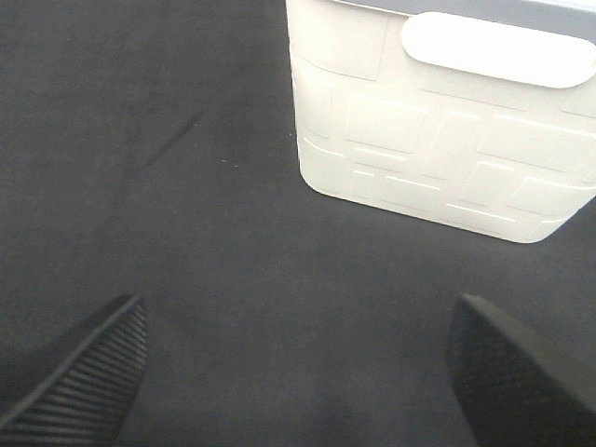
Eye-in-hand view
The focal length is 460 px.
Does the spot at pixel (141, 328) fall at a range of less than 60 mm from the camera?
no
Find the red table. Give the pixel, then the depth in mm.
I can't answer that: there isn't a red table in the photo.
